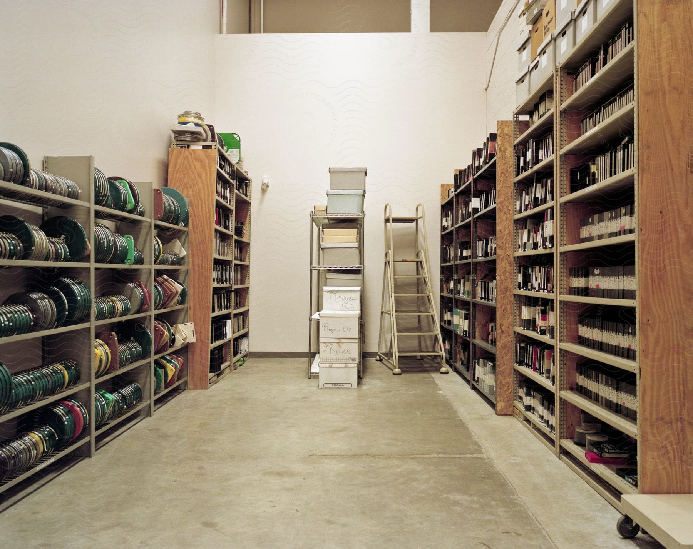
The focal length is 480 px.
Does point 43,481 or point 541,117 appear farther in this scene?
point 541,117

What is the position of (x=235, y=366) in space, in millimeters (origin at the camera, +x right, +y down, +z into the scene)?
(-1309, 1089, 5602)

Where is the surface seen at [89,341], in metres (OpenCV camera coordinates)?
(-1.47, 0.38, 2.71)

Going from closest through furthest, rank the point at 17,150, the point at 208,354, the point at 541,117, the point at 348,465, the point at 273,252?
the point at 17,150 → the point at 348,465 → the point at 541,117 → the point at 208,354 → the point at 273,252

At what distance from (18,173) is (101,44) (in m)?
1.84

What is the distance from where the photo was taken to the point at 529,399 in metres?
3.36

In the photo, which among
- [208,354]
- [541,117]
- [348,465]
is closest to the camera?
[348,465]

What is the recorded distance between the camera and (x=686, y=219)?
1936 millimetres

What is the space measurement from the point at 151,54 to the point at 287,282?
3.05m

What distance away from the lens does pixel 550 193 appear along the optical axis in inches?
119

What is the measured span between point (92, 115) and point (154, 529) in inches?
111

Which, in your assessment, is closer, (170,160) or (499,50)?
(170,160)

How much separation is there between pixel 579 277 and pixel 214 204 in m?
3.21

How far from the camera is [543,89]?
3064 millimetres

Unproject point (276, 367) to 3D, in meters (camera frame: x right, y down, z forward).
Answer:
(-0.83, 1.10, 5.61)

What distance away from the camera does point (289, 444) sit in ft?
9.86

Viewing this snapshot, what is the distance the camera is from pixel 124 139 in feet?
13.0

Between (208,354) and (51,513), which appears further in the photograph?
(208,354)

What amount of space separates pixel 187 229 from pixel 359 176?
6.57ft

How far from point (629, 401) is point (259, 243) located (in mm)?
4949

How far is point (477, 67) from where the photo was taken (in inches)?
250

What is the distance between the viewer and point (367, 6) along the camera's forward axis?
6578 millimetres

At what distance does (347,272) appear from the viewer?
529 cm
